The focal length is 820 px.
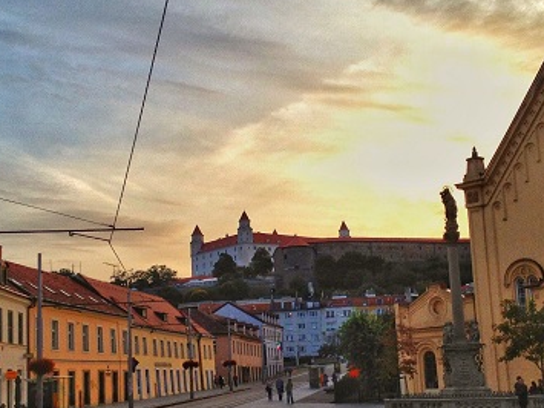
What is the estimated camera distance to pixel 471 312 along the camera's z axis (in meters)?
45.3

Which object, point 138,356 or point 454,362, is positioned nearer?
point 454,362

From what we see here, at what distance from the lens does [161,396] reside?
6923 cm

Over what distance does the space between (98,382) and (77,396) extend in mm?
4364

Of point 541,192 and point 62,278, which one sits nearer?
point 541,192

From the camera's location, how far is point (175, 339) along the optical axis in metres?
75.2

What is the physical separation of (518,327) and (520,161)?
896 inches

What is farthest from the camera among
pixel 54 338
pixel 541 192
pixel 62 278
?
pixel 62 278

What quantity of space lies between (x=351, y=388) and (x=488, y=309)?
1344 centimetres

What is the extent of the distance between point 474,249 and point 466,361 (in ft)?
44.2

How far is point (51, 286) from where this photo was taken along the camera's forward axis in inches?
2080

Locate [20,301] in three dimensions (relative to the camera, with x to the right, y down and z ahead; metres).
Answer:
(-13.95, 5.42, 45.60)

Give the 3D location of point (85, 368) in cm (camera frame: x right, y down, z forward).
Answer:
(-1231, 1086, 5385)

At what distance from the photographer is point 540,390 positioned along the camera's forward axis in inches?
1325

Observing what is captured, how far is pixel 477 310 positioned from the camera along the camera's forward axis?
43.0 m

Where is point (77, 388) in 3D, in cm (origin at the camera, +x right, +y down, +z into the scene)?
(-1246, 1183, 5227)

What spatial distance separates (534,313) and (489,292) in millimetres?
22714

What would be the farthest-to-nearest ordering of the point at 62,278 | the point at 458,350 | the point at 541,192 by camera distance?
the point at 62,278
the point at 541,192
the point at 458,350

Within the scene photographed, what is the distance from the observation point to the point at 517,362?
4018 cm

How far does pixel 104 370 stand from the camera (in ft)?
188

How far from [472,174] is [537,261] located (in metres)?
6.15

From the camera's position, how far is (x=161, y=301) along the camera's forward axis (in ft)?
252

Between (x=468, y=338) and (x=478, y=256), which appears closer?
(x=468, y=338)
